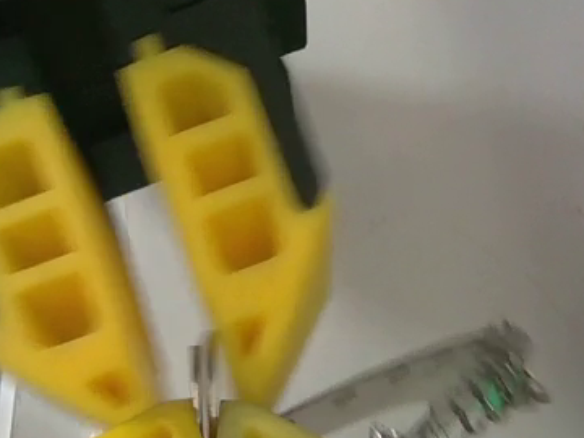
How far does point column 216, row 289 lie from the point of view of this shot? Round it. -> 10 cm
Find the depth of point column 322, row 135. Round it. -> 36 cm
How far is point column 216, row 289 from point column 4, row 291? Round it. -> 3 cm
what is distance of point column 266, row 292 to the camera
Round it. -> 10 cm
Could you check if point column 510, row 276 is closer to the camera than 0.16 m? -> No
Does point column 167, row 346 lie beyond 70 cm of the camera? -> No
